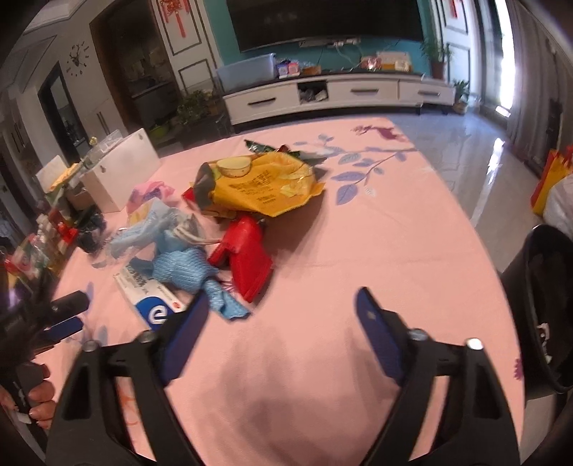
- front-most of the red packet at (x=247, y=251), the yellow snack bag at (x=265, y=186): the red packet
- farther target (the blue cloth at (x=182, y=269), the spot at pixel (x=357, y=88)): the spot at pixel (x=357, y=88)
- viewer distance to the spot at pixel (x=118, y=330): 18.6 centimeters
